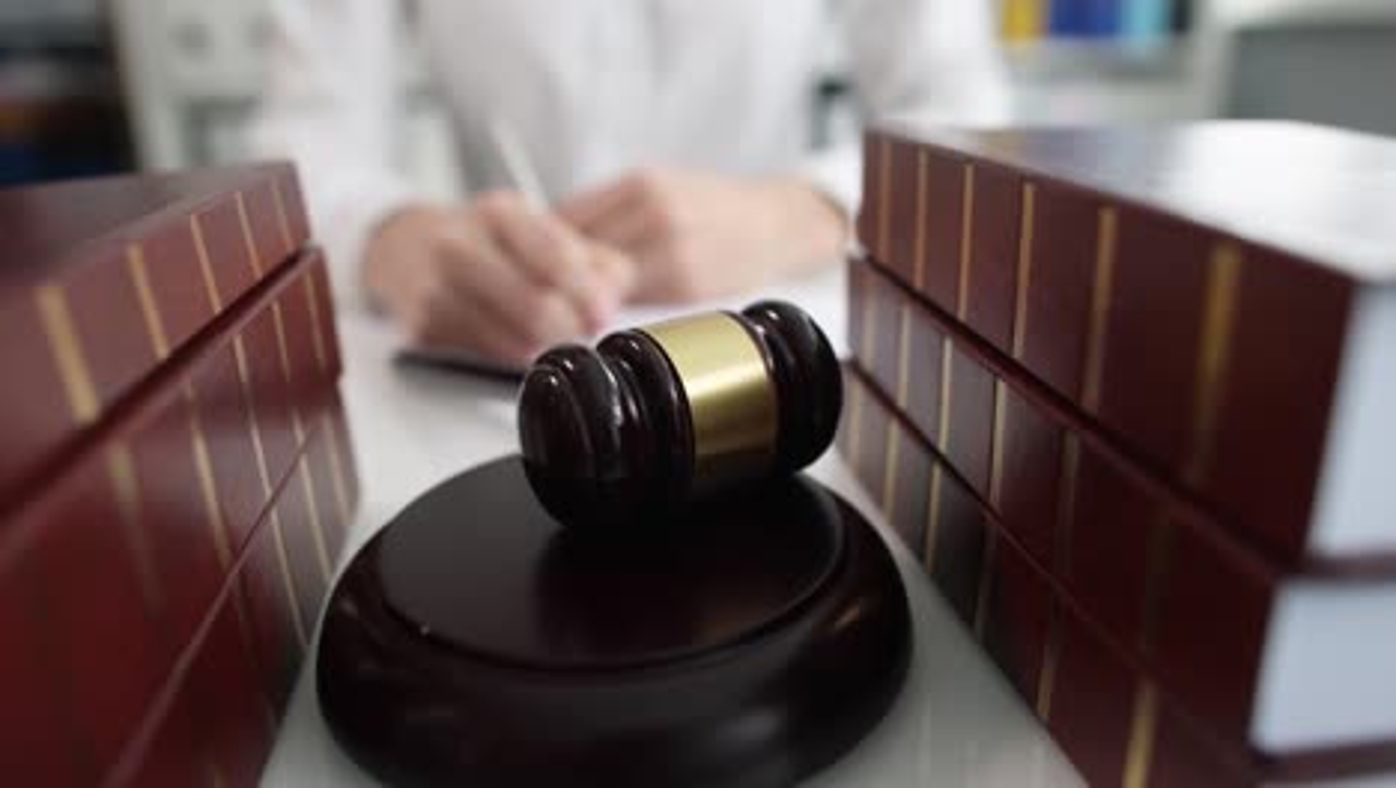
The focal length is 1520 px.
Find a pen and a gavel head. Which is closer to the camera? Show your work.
Pen: pixel (517, 162), depth ≈ 82.2 cm
Gavel head: pixel (675, 413), depth ≈ 32.2 cm
Compare the depths: 32.2 < 82.2
Closer to the camera: gavel head
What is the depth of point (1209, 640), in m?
0.264
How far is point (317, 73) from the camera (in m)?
0.748
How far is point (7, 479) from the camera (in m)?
0.244
